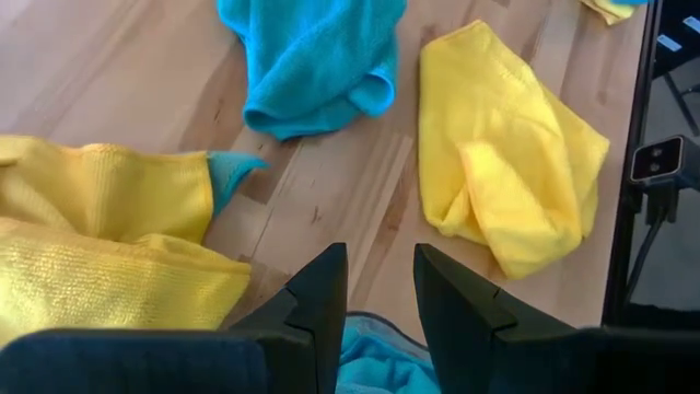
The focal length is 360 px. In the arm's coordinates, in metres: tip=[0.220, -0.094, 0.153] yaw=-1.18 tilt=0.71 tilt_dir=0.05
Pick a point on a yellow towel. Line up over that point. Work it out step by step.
Yellow towel: at (107, 266)
Spot straight below the gripper: (305, 292)
Error right in the image ≈ -0.106 m
Error up in the image ≈ 0.005 m
Image right, in the arm's axes = (cos(yaw), sin(yaw)) = (cos(-1.18), sin(-1.18)) = (0.381, -0.925)
Image up, in the arm's axes = (-sin(yaw), cos(yaw)) = (0.925, 0.381)
Move = error right × image right + error up × image up = -0.106 × (0.381, -0.925) + 0.005 × (0.925, 0.381) = (-0.036, 0.100) m
Goal = tip + move = (0.220, -0.094) + (-0.036, 0.100) = (0.184, 0.006) m
Length of the move = √((-0.036)² + 0.100²) = 0.106 m
Lined up to begin with (within 0.02 m)? 0.106 ≥ 0.02, so no
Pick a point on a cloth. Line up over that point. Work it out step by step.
Cloth: at (511, 153)
Spot straight below the gripper: (305, 292)
Error right in the image ≈ 0.175 m
Error up in the image ≈ 0.121 m
Image right, in the arm's axes = (cos(yaw), sin(yaw)) = (cos(-1.18), sin(-1.18)) = (0.381, -0.925)
Image up, in the arm's axes = (-sin(yaw), cos(yaw)) = (0.925, 0.381)
Move = error right × image right + error up × image up = 0.175 × (0.381, -0.925) + 0.121 × (0.925, 0.381) = (0.179, -0.116) m
Goal = tip + move = (0.220, -0.094) + (0.179, -0.116) = (0.399, -0.210) m
Length of the move = √(0.179² + (-0.116)²) = 0.213 m
Lined up to begin with (within 0.02 m)? 0.213 ≥ 0.02, so no
